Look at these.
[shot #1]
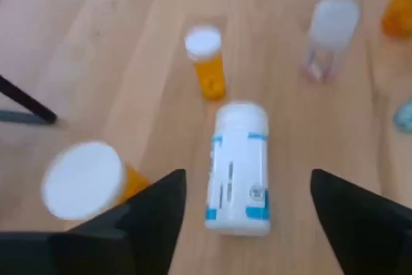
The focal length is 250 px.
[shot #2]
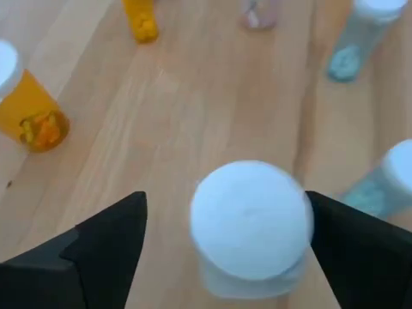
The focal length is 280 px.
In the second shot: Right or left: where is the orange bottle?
left
